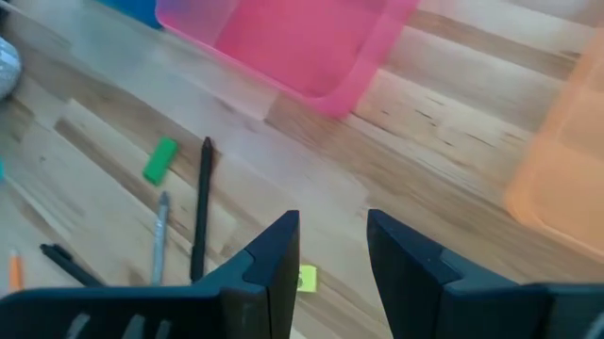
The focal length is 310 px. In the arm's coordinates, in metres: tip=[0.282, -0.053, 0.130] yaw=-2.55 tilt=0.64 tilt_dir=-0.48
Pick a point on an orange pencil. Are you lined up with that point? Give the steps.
Orange pencil: at (15, 273)
Where the gripper would land if lowered vertically: (382, 226)
Gap right in the picture ≈ -0.407 m
Gap up in the picture ≈ -0.053 m
Picture right, in the arm's axes = (cos(yaw), sin(yaw)) = (cos(-2.55), sin(-2.55)) = (-0.830, -0.558)
Picture up, in the arm's axes = (-sin(yaw), cos(yaw)) = (0.558, -0.830)
Move = gap right * picture right + gap up * picture up = -0.407 * (-0.830, -0.558) + (-0.053) * (0.558, -0.830) = (0.308, 0.271) m
Goal = tip + move = (0.282, -0.053) + (0.308, 0.271) = (0.590, 0.218) m
Distance to move = sqrt(0.308^2 + 0.271^2) = 0.410 m
Lined up (within 0.02 m)? 0.410 >= 0.02, so no
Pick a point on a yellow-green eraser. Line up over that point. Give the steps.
Yellow-green eraser: at (307, 277)
Where the gripper would land if lowered vertically: (382, 226)
Gap right in the picture ≈ -0.060 m
Gap up in the picture ≈ -0.041 m
Picture right, in the arm's axes = (cos(yaw), sin(yaw)) = (cos(-2.55), sin(-2.55)) = (-0.830, -0.558)
Picture up, in the arm's axes = (-sin(yaw), cos(yaw)) = (0.558, -0.830)
Move = gap right * picture right + gap up * picture up = -0.060 * (-0.830, -0.558) + (-0.041) * (0.558, -0.830) = (0.027, 0.068) m
Goal = tip + move = (0.282, -0.053) + (0.027, 0.068) = (0.309, 0.015) m
Distance to move = sqrt(0.027^2 + 0.068^2) = 0.073 m
Lined up before moving (within 0.02 m)? 0.073 >= 0.02, so no
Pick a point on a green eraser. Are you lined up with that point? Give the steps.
Green eraser: at (160, 160)
Where the gripper would land if lowered vertically: (382, 226)
Gap right in the picture ≈ -0.214 m
Gap up in the picture ≈ 0.065 m
Picture right, in the arm's axes = (cos(yaw), sin(yaw)) = (cos(-2.55), sin(-2.55)) = (-0.830, -0.558)
Picture up, in the arm's axes = (-sin(yaw), cos(yaw)) = (0.558, -0.830)
Move = gap right * picture right + gap up * picture up = -0.214 * (-0.830, -0.558) + 0.065 * (0.558, -0.830) = (0.214, 0.065) m
Goal = tip + move = (0.282, -0.053) + (0.214, 0.065) = (0.496, 0.012) m
Distance to move = sqrt(0.214^2 + 0.065^2) = 0.224 m
Lined up (within 0.02 m)? 0.224 >= 0.02, so no
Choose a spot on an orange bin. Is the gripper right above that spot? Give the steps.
Orange bin: at (554, 199)
Where the gripper would land if lowered vertically: (382, 226)
Gap right in the picture ≈ 0.119 m
Gap up in the picture ≈ 0.019 m
Picture right, in the arm's axes = (cos(yaw), sin(yaw)) = (cos(-2.55), sin(-2.55)) = (-0.830, -0.558)
Picture up, in the arm's axes = (-sin(yaw), cos(yaw)) = (0.558, -0.830)
Move = gap right * picture right + gap up * picture up = 0.119 * (-0.830, -0.558) + 0.019 * (0.558, -0.830) = (-0.088, -0.082) m
Goal = tip + move = (0.282, -0.053) + (-0.088, -0.082) = (0.194, -0.135) m
Distance to move = sqrt((-0.088)^2 + (-0.082)^2) = 0.120 m
Lined up (within 0.02 m)? 0.120 >= 0.02, so no
